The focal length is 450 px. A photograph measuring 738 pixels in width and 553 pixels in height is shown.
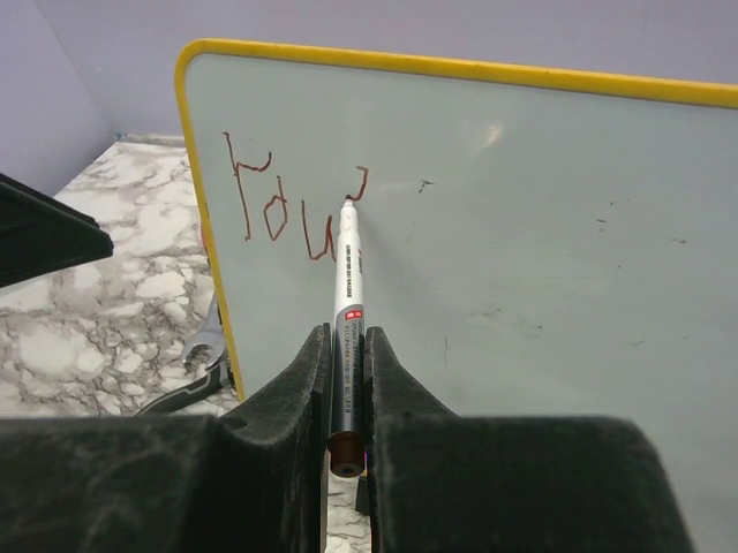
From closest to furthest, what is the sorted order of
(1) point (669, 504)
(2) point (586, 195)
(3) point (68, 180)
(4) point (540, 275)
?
(1) point (669, 504) < (2) point (586, 195) < (4) point (540, 275) < (3) point (68, 180)

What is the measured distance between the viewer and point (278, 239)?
25.0cm

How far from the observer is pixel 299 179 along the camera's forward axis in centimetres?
22.4

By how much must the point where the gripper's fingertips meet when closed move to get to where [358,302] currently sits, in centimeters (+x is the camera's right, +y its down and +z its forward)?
(0.1, -1.2, 0.5)

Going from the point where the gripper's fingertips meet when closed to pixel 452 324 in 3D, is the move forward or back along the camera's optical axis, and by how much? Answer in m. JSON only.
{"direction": "forward", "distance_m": 0.077}

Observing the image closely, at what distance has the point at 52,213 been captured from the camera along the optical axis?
0.669 ft

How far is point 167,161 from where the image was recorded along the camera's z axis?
0.663m

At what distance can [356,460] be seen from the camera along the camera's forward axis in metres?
0.103

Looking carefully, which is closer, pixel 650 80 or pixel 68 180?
pixel 650 80

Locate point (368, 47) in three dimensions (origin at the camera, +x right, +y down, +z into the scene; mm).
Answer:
(-5, -271, 523)

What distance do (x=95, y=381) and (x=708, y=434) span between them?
471 millimetres

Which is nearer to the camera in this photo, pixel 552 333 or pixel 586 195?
pixel 586 195

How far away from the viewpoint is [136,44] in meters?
0.617

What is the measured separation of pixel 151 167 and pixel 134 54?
157 mm

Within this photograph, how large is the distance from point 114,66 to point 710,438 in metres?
0.802

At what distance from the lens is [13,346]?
0.464m

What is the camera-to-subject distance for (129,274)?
0.515m

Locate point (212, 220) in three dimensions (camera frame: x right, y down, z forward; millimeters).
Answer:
(-94, -35, 266)

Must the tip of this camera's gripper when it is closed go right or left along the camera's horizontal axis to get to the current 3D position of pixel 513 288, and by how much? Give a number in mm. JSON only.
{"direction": "right", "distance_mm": 69}

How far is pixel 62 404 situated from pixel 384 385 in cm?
43.8

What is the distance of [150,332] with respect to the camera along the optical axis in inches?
17.99

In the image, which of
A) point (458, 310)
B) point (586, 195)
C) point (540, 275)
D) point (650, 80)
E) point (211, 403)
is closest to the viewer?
point (650, 80)

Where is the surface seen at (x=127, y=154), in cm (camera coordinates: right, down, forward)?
(-37.6, -19.2, 68.7)

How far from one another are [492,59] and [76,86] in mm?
624

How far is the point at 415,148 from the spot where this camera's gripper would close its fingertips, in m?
0.088

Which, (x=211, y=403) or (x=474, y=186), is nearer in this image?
(x=474, y=186)
